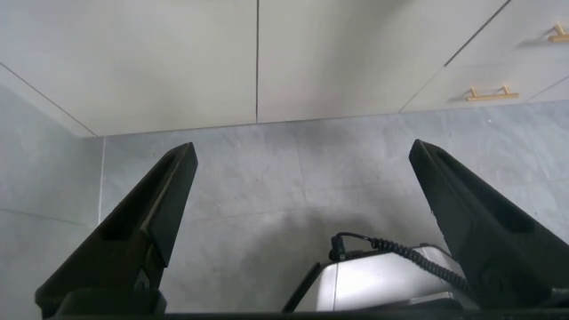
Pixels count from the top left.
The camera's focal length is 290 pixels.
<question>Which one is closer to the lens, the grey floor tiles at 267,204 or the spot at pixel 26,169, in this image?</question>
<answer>The spot at pixel 26,169, it seems.</answer>
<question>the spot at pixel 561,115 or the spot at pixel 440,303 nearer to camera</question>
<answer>The spot at pixel 440,303.</answer>
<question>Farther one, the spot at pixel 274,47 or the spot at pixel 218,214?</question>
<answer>My answer is the spot at pixel 218,214.</answer>
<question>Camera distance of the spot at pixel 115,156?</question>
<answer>Roughly 81.8 centimeters.</answer>
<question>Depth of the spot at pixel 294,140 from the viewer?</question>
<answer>Approximately 89.3 centimeters.</answer>
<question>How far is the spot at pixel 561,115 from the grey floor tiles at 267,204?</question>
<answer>It comes to 109.9 centimeters.</answer>
